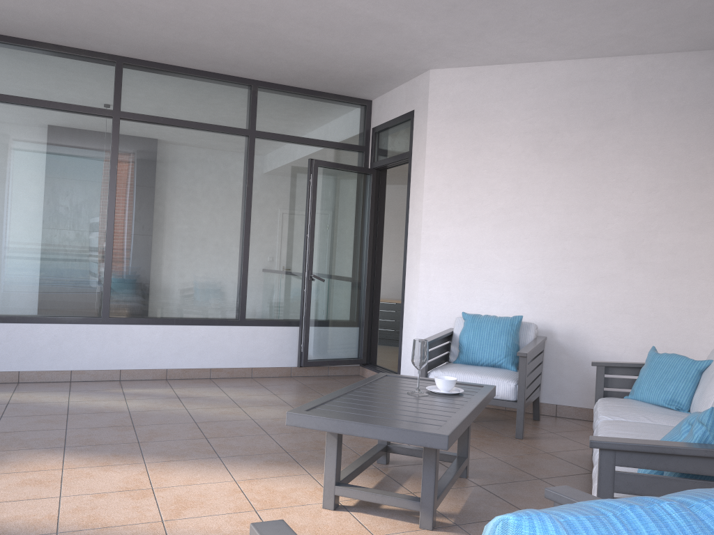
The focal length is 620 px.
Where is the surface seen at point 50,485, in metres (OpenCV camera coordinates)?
(-1.45, 1.04, 2.93)

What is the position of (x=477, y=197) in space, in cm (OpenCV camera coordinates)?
(103, -60, 527)

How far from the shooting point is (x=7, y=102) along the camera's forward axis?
5183 millimetres

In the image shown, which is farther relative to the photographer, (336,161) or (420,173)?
(336,161)

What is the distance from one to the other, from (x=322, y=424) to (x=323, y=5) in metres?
2.95

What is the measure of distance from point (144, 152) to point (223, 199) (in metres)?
0.82

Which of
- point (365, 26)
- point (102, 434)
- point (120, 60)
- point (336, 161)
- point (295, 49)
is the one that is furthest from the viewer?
point (336, 161)

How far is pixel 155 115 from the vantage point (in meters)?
5.67

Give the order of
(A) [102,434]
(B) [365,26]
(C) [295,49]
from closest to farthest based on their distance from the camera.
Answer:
1. (A) [102,434]
2. (B) [365,26]
3. (C) [295,49]

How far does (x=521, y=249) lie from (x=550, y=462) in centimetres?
194

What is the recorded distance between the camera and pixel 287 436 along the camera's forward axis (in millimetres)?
4005

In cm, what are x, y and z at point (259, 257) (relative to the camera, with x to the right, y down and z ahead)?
(-96, -10, 609)

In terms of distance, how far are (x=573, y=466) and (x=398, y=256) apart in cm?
704

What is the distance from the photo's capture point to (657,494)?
192cm

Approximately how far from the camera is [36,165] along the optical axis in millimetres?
5285

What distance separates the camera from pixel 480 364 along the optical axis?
4714mm

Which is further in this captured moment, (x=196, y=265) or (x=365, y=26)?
(x=196, y=265)

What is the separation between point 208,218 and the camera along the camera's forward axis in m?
5.88

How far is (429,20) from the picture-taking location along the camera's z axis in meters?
4.39

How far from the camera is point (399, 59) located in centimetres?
523

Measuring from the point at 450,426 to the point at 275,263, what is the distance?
152 inches

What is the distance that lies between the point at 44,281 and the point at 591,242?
459cm

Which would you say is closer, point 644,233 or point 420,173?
point 644,233
